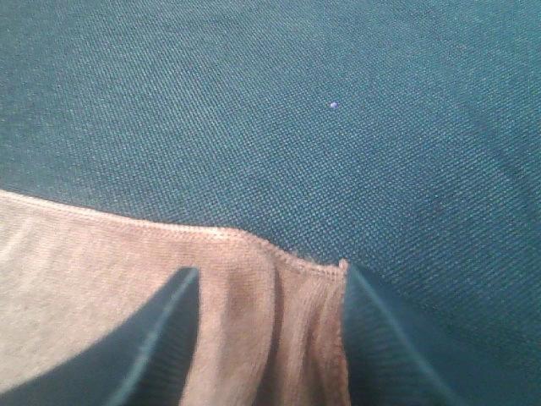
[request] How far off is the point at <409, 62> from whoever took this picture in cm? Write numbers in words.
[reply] Twenty-four centimetres.
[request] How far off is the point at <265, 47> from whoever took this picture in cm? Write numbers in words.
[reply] Twenty-five centimetres.
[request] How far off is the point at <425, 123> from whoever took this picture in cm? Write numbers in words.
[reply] Twenty-one centimetres.
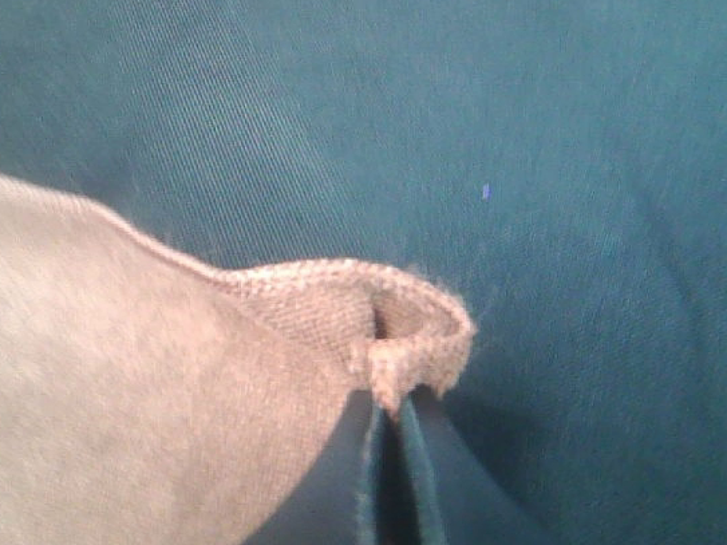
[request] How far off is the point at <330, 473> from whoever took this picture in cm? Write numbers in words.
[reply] Nine centimetres.
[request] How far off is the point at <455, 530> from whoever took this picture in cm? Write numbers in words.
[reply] Seven centimetres.
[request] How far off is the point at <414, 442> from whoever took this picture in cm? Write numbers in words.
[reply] Ten centimetres.
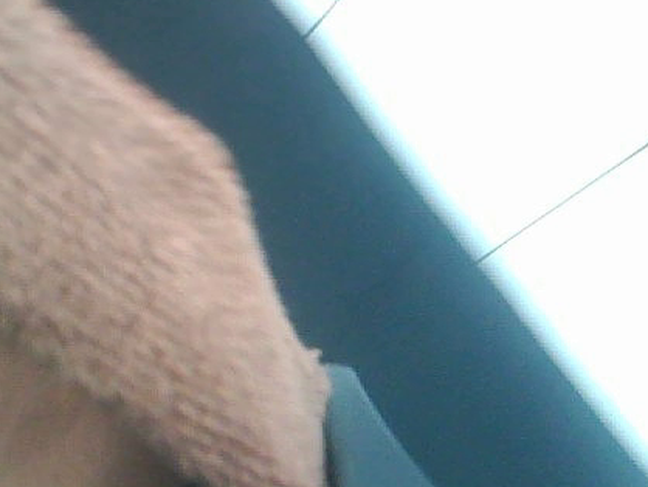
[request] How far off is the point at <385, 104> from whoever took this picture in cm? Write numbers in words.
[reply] One hundred six centimetres.
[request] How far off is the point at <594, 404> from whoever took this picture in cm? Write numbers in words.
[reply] One hundred ten centimetres.
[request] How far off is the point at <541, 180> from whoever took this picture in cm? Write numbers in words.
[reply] One hundred centimetres.
